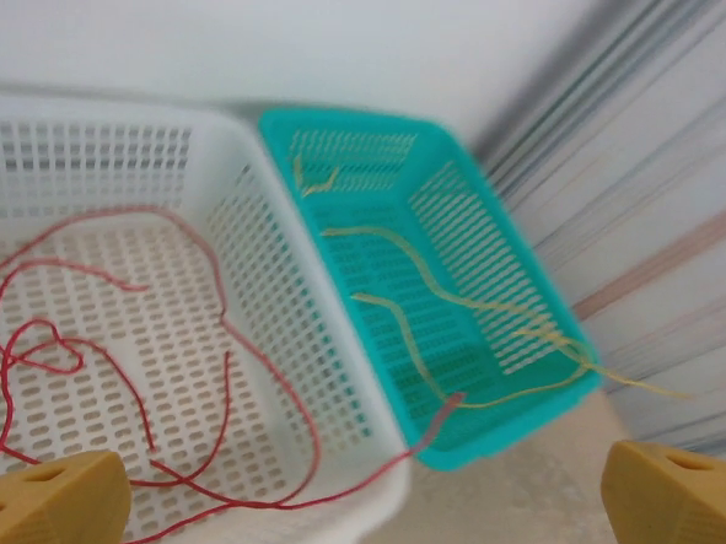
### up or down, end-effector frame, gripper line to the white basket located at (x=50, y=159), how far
It's 0.5 centimeters up.

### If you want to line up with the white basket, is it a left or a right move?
Left, I think.

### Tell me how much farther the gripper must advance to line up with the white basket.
29.5 centimeters forward.

